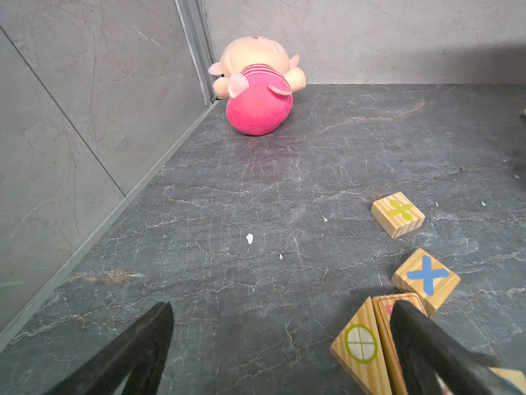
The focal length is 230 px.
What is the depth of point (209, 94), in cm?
49.3
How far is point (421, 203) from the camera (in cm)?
21.2
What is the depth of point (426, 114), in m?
0.317
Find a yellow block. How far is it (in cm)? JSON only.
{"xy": [397, 214], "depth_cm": 18.9}
